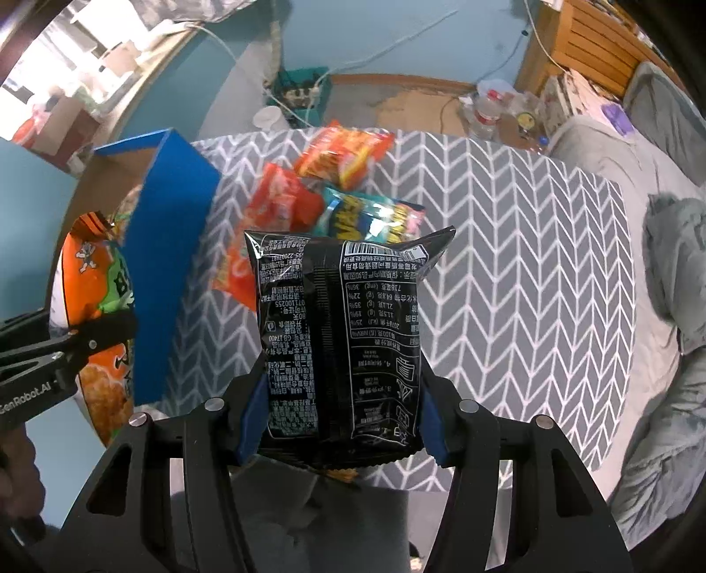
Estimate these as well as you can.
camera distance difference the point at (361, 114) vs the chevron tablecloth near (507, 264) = 33.8 in
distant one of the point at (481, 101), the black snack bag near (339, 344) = the point at (481, 101)
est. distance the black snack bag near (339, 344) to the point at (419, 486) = 9.1 in
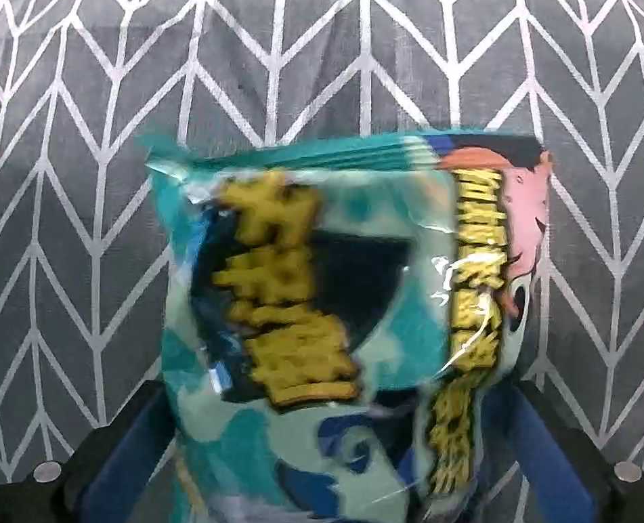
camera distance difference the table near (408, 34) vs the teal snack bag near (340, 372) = 1.2 in
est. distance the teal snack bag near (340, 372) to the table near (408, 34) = 4.0 in
